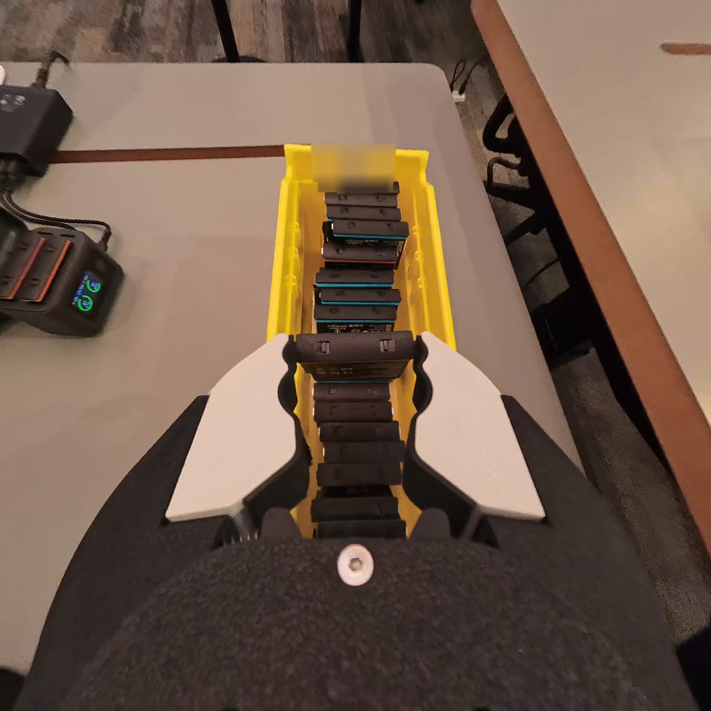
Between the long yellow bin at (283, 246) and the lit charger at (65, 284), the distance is 18.1 cm.
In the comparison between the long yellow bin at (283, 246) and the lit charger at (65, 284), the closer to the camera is the long yellow bin.
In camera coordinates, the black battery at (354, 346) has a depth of 13.9 cm.
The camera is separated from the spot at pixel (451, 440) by 7.6 cm.
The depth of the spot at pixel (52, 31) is 143.6 cm.
